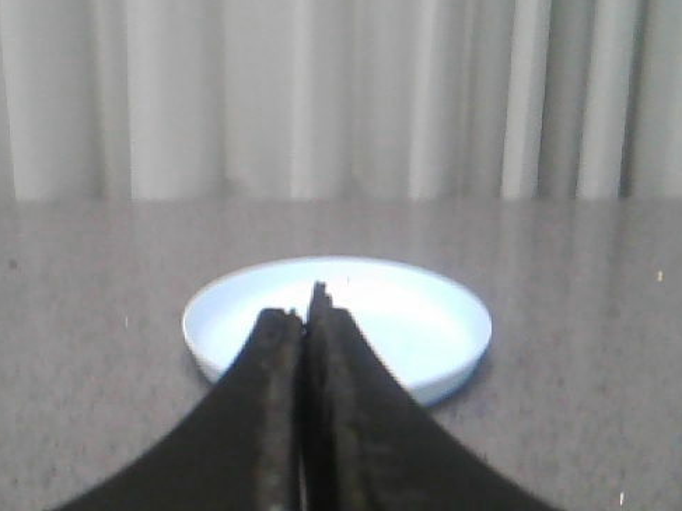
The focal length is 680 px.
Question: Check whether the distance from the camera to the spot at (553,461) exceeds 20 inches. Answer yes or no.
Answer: no

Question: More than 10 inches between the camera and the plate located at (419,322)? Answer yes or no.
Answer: yes

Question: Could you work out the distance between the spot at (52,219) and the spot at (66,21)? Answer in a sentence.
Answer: From the spot at (52,219) to the spot at (66,21) it is 8.2 inches.

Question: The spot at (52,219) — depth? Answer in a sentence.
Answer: From where the picture was taken, the spot at (52,219) is about 27.0 inches away.

